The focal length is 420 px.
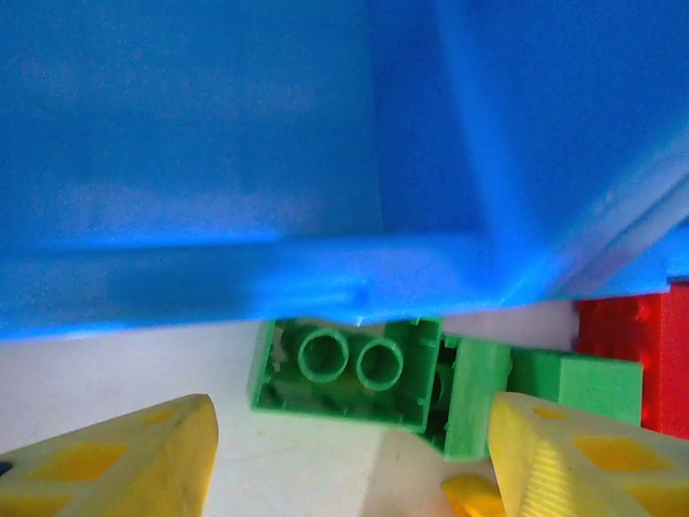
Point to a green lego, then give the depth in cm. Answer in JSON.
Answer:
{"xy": [351, 372], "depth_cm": 11.6}

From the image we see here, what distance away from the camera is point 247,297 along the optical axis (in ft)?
0.24

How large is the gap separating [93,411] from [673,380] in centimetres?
17.3

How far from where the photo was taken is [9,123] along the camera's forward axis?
108 mm

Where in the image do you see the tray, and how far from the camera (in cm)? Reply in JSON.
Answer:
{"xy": [215, 162], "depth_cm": 12.3}

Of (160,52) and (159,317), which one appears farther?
(160,52)

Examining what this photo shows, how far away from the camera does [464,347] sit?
0.12m

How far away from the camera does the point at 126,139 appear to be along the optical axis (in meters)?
0.12

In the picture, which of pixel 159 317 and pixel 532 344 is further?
pixel 532 344

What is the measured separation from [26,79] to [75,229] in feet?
0.14

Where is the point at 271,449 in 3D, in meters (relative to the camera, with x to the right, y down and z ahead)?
(-0.022, 0.057, 0.125)

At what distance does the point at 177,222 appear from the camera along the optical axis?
11.9cm

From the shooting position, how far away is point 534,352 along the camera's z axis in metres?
0.13

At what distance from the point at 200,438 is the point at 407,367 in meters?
0.06

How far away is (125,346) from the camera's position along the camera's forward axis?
11.5cm

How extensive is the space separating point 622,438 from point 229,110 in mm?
122

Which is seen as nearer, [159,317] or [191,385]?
[159,317]

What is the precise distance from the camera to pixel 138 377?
0.12 m

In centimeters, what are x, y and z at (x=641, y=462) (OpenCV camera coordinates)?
(4.7, 3.2, 6.6)
